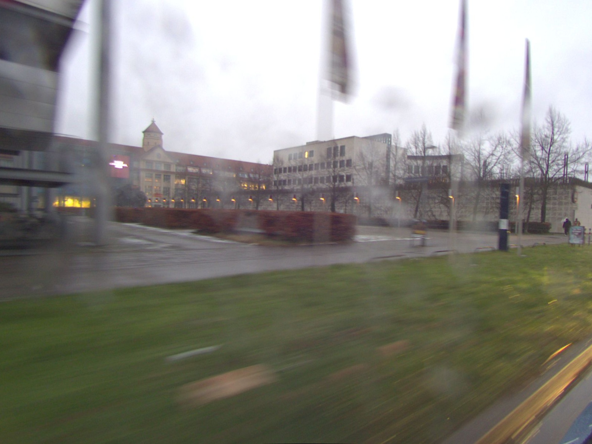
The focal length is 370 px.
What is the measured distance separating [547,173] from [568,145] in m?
3.49

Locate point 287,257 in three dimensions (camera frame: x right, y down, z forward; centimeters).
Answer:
(-25, 102, 1106)

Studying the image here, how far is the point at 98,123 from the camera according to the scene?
41.2 ft

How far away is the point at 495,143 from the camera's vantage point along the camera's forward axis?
39.1 m

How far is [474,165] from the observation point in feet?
123

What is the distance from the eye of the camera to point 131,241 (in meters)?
14.3

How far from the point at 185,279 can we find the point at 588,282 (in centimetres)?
841

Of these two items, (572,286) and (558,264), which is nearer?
(572,286)

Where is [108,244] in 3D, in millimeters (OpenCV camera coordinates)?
(-6413, 727, 12886)

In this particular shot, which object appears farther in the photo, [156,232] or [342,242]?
[156,232]

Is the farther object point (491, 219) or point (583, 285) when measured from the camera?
point (491, 219)

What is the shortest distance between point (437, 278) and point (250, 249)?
6726 millimetres

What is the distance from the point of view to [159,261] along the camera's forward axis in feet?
32.2

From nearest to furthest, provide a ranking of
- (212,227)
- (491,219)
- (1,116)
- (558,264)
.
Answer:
(558,264) < (1,116) < (212,227) < (491,219)

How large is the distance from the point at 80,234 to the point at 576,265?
19178 mm

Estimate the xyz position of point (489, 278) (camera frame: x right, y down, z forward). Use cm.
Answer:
(408, 113, 760)

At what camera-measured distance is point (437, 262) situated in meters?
10.7

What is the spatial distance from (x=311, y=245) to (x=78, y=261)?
8.37 m

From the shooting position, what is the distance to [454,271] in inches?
342

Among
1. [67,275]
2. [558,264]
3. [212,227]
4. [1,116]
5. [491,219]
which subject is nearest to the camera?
[67,275]

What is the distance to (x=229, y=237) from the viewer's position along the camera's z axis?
16675mm

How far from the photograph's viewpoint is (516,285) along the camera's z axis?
7.18 metres

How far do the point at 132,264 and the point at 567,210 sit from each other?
1883 inches
